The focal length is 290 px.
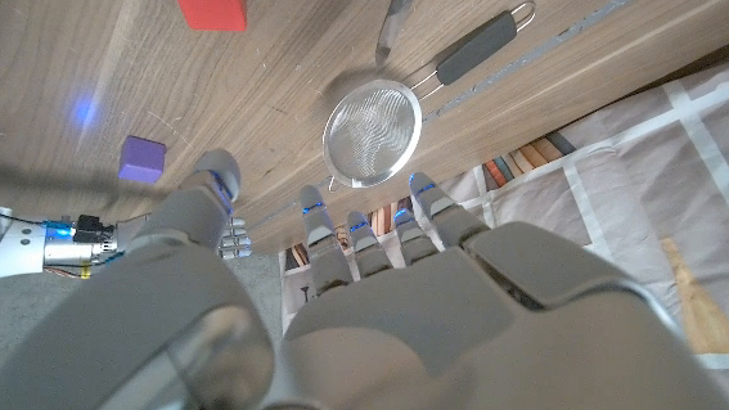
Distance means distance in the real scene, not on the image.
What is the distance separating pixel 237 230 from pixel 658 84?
76.0 cm

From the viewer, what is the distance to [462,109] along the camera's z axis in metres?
0.435

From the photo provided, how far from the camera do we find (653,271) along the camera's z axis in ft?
1.377

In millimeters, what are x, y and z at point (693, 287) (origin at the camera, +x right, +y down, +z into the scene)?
(459, 105, 391)

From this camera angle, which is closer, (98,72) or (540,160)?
(98,72)

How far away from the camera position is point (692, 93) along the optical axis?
15.84 inches

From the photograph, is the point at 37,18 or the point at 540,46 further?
the point at 540,46

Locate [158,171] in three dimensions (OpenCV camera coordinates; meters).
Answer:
(-0.277, -0.042, 0.396)

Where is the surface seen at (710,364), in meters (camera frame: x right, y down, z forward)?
(0.461, 0.195, 0.375)

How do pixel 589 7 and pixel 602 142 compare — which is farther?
pixel 602 142

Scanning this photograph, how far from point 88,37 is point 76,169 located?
0.267m

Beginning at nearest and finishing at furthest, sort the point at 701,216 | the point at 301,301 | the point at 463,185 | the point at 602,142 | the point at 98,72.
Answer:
1. the point at 98,72
2. the point at 701,216
3. the point at 602,142
4. the point at 463,185
5. the point at 301,301

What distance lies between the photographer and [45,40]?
0.836 ft

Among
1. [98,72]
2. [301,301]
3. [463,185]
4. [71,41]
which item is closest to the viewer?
[71,41]

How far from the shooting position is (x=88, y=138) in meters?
0.376

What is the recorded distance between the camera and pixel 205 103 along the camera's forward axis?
0.349 m

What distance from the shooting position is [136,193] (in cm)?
52.8

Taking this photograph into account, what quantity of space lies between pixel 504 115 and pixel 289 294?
36.86 inches

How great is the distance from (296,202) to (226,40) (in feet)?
1.413

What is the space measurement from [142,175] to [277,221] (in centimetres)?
40.4

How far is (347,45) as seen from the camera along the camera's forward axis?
30.1cm

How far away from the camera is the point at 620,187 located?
45.5 cm

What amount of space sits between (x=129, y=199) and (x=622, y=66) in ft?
2.739
